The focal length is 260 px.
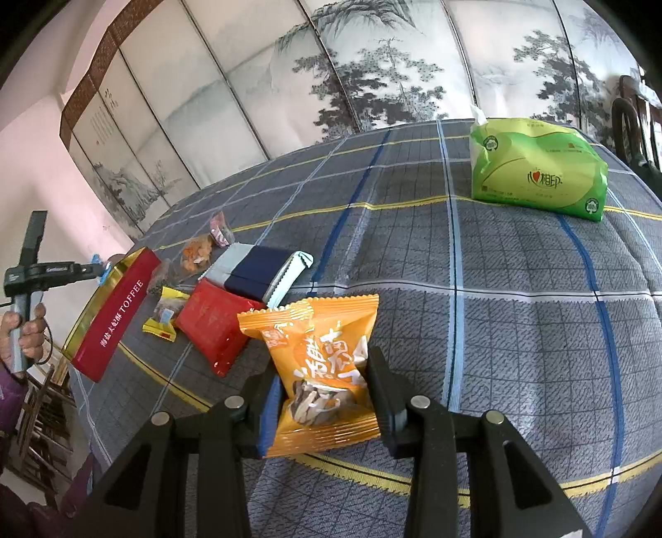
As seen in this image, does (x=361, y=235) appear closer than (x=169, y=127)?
Yes

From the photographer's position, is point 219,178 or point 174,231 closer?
point 174,231

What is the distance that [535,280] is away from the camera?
118mm

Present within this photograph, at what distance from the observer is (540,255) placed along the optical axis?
12.6cm

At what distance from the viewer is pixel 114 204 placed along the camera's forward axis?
5.148ft

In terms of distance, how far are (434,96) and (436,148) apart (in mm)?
686

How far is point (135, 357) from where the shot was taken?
0.726 feet

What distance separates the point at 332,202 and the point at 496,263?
0.19 metres

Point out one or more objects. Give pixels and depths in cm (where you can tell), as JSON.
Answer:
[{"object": "blue-white packet", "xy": [259, 273], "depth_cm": 20.4}, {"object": "green tissue pack", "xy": [538, 168]}, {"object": "orange snack packet", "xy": [321, 356], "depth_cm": 10.4}]

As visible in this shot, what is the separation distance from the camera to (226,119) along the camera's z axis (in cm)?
96.9

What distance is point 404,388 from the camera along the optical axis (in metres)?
0.09

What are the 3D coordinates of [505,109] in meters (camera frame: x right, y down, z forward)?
(0.693, -0.676, 0.610)

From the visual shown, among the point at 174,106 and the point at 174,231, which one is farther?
the point at 174,106

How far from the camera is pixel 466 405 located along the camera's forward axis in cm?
9.5

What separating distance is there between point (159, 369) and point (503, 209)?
33.7 cm

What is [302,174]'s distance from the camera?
397 mm

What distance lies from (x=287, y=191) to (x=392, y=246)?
238 mm

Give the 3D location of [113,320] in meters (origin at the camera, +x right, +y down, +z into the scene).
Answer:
(-0.303, 0.050, 0.266)
